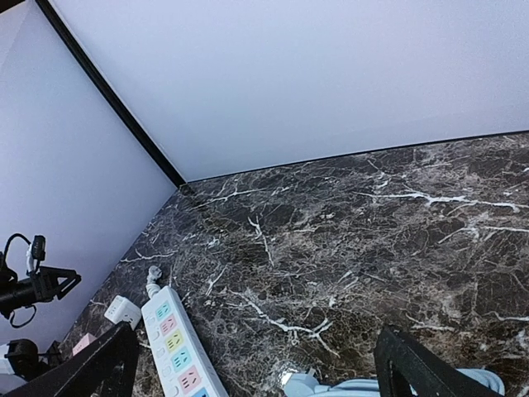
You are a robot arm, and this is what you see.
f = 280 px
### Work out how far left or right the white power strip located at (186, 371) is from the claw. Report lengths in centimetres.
Just about 9.8cm to the left.

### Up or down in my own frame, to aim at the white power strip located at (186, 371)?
Go down.

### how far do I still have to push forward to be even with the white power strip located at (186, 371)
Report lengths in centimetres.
Approximately 13.5cm.

